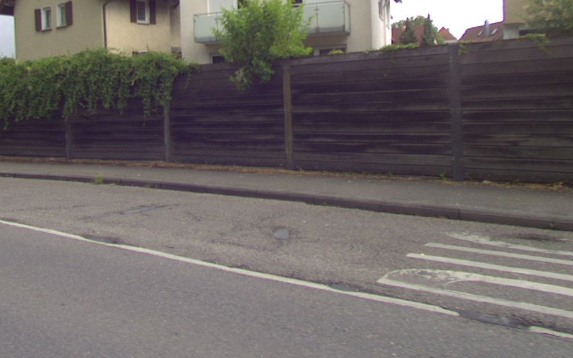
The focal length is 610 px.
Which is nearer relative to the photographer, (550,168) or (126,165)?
(550,168)

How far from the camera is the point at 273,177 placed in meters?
10.5

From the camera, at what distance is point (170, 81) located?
12306 mm

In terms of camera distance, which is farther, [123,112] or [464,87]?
[123,112]

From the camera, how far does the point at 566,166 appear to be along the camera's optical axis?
352 inches

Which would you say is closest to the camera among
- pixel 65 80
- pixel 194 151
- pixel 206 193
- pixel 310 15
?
pixel 206 193

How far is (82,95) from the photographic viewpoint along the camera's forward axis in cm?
1326

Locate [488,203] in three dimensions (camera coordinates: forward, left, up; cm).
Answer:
(787, -241, -26)

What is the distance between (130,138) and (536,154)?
319 inches

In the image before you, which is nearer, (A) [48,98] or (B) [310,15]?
(B) [310,15]

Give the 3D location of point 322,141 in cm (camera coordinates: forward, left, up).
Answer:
(1091, -61, 65)

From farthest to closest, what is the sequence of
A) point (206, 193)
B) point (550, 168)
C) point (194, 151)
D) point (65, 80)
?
point (65, 80) > point (194, 151) > point (206, 193) > point (550, 168)

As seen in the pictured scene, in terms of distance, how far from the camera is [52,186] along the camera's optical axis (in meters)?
10.9

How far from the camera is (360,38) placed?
942 inches

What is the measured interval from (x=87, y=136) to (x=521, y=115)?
9229 mm

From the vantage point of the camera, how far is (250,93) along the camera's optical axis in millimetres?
11599

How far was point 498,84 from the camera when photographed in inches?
363

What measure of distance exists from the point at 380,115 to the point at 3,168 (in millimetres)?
8500

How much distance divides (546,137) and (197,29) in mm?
17573

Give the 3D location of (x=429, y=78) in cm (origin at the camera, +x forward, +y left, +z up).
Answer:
(973, -220, 154)

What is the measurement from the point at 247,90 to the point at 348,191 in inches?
141

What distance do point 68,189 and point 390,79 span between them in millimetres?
5924

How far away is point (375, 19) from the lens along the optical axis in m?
25.5
